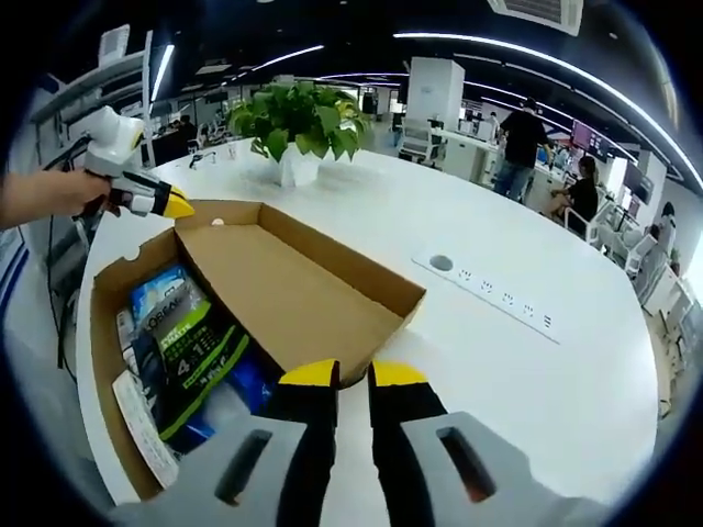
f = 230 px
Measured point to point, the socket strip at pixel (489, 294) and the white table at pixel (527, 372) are 13.9 cm apart.
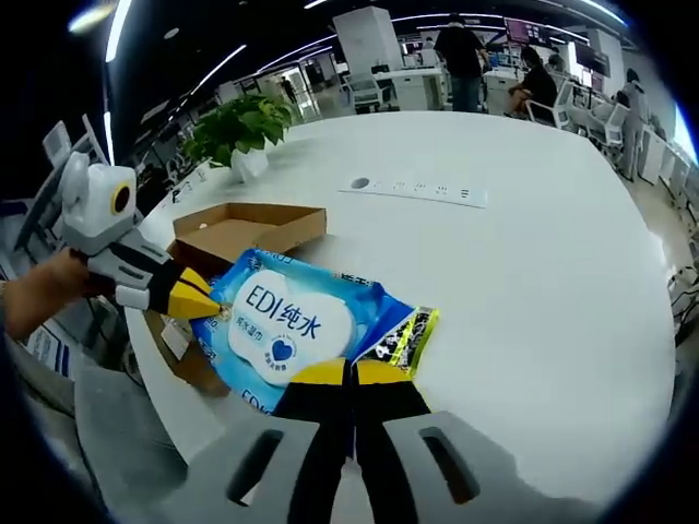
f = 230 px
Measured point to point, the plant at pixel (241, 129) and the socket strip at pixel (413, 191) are 52.8 cm apart.
